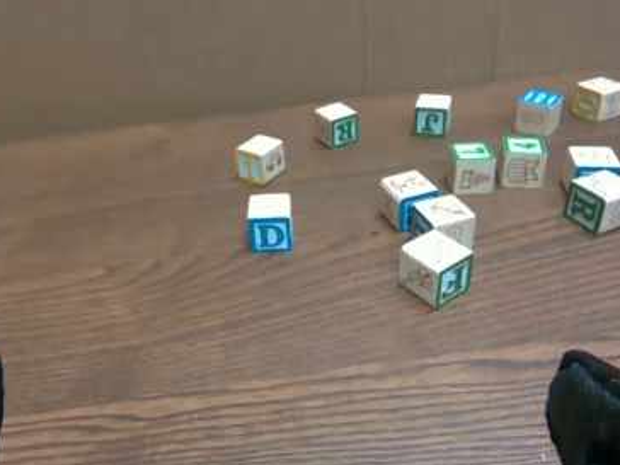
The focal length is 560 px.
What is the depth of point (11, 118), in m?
0.64
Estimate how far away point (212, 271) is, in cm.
38.2
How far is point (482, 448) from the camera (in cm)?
25.0
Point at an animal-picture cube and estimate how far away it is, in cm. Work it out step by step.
Location: (602, 198)
Opposite edges: (591, 230), (611, 174)
Size in pixels = √((611 − 591)² + (230 − 174)²) = 59 px
Real size ≈ 4.1 cm
Depth = focal length × real size ÷ size in pixels = 560 × 4.1 ÷ 59 = 38.9 cm
